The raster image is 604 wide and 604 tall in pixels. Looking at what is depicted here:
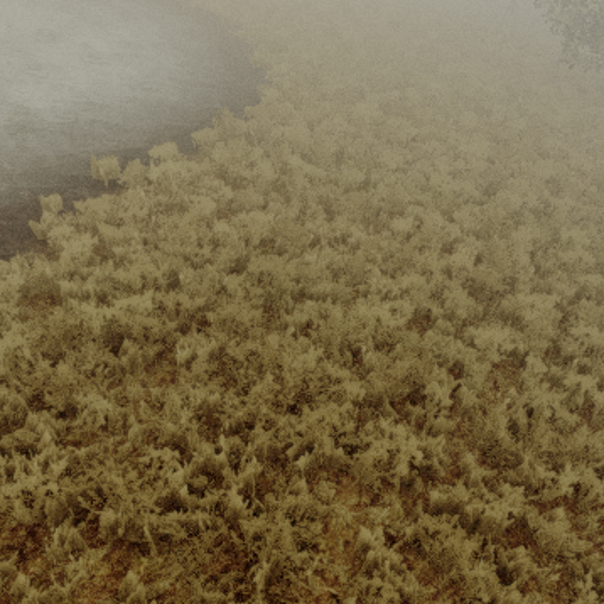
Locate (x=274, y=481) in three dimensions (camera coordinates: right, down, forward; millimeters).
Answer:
(-253, 1760, 5461)

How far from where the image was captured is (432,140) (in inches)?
506

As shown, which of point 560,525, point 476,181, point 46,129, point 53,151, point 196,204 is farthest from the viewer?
point 476,181

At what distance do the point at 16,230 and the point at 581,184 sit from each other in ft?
38.5

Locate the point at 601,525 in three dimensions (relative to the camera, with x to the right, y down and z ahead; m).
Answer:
(3.22, 2.38, 5.65)

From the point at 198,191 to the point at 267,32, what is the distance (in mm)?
11464

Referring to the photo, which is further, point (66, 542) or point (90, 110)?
point (90, 110)

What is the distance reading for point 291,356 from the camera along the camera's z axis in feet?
19.1

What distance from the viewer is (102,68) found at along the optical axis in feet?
45.8

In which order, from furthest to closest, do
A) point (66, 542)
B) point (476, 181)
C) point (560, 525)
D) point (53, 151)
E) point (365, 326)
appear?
point (476, 181) > point (53, 151) > point (365, 326) > point (560, 525) > point (66, 542)

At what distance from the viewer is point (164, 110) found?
12.5 m

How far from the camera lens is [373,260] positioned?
8.06 m

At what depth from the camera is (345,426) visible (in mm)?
5525

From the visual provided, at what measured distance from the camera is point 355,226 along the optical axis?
9.01 metres

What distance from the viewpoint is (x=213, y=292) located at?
7120 millimetres

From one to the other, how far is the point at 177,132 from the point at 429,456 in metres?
8.80

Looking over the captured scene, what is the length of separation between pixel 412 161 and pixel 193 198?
235 inches

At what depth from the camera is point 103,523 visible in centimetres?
464

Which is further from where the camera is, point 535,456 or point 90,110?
point 90,110

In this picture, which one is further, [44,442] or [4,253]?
[4,253]

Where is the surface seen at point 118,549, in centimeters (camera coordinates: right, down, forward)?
(-151, 205, 475)

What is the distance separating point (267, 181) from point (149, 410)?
5.38m

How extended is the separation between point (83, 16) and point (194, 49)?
3.86 meters
